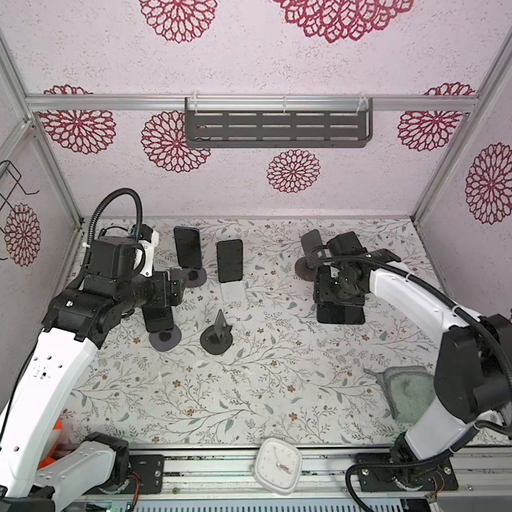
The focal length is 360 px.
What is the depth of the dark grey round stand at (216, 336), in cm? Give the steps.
True size ≈ 10.0 cm
Edge pixels: (203, 349), (229, 323)
Size in the image = √((229 - 203)² + (349 - 323)²) = 37 px
Depth = focal length × true size / size in the image = 360 × 10.0 / 37 = 97.3 cm
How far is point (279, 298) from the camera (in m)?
1.038
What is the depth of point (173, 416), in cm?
83.1
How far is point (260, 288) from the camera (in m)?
1.069
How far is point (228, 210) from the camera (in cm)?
125.7
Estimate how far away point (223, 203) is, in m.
1.242
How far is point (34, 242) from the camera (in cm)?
103.3
